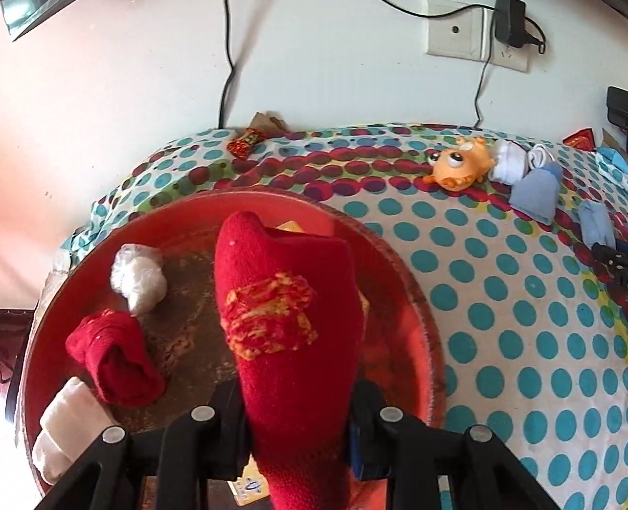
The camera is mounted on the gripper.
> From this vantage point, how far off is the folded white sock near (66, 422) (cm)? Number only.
12.2
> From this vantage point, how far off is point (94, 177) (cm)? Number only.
44.0
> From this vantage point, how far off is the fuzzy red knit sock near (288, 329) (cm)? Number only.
7.9
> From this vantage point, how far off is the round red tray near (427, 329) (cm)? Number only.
16.2
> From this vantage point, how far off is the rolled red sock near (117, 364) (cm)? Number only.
14.8
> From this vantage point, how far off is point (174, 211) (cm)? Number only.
26.4
